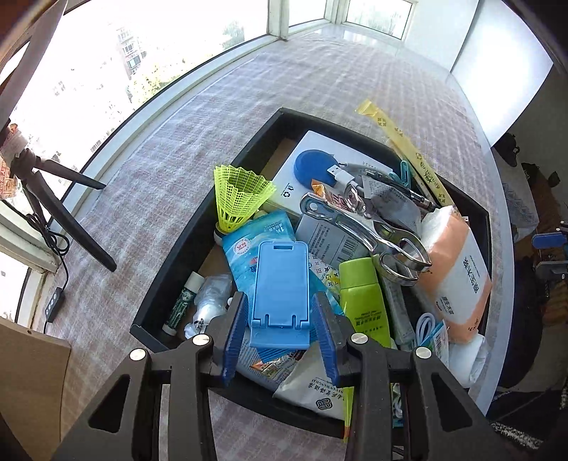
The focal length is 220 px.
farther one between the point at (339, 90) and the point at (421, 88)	point at (421, 88)
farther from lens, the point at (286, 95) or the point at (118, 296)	point at (286, 95)
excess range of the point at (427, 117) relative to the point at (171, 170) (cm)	8.0
